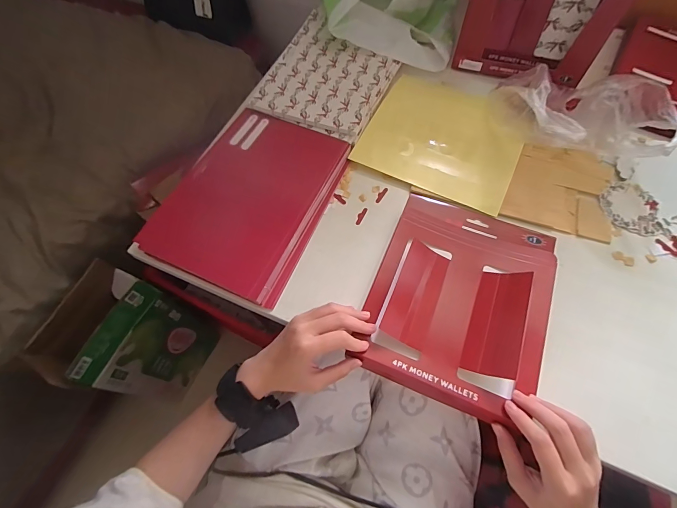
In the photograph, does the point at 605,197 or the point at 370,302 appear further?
the point at 605,197

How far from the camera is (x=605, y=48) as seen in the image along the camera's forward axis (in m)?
0.604

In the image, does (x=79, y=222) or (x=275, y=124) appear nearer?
(x=275, y=124)

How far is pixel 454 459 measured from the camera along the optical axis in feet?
1.248

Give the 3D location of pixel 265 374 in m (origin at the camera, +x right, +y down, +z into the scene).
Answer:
(-0.077, 0.127, 0.355)

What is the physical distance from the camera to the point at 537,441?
304 millimetres

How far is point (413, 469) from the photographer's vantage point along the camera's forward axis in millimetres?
386

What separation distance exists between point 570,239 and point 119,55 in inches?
34.53

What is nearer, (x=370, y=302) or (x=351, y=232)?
(x=370, y=302)

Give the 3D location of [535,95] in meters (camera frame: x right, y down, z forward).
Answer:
(0.235, -0.189, 0.403)

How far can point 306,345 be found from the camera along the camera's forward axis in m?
0.335

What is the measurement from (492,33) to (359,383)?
590mm

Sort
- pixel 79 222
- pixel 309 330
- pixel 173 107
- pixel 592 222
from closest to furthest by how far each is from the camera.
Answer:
1. pixel 309 330
2. pixel 592 222
3. pixel 79 222
4. pixel 173 107

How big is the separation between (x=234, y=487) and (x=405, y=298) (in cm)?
32.5

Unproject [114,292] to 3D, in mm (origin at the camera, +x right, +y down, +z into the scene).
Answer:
(-452, 78, 679)

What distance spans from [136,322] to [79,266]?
14.0cm

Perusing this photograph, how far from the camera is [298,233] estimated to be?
0.432 m

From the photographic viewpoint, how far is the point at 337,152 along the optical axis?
0.479m

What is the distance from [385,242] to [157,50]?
69.9 cm

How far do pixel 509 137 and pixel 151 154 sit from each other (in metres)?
0.679

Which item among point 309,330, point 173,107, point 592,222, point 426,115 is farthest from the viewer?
point 173,107

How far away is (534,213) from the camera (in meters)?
0.448

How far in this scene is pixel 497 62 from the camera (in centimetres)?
56.4
